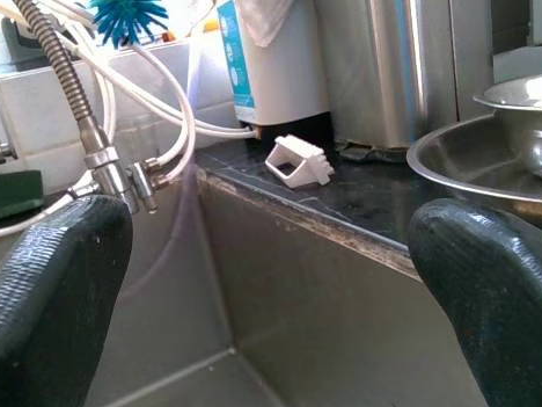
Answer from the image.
What's the distance from my viewpoint to the spot at (419, 133), in inches?

roughly 13.0 inches

The spot at (308, 168) — depth, in inches?

roughly 13.0 inches

Q: distance between the spot at (173, 391) and the spot at (196, 360), in inches?

roughly 1.6 inches

The spot at (392, 144) is how far from the camera, in inches?

roughly 13.3 inches

What's the distance from my viewpoint to the spot at (535, 311), in inches?

roughly 2.6 inches

So how far away from us is the spot at (173, 391) in this picture, in inches?

roughly 19.1 inches

